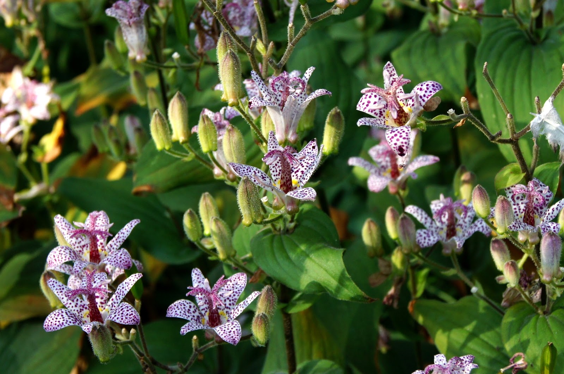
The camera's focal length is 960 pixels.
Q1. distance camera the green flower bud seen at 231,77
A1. Approximately 30.7 centimeters.

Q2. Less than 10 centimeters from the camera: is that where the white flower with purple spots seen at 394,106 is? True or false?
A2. false

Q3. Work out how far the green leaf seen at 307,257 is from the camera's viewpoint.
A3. It's about 31.1 centimeters away.

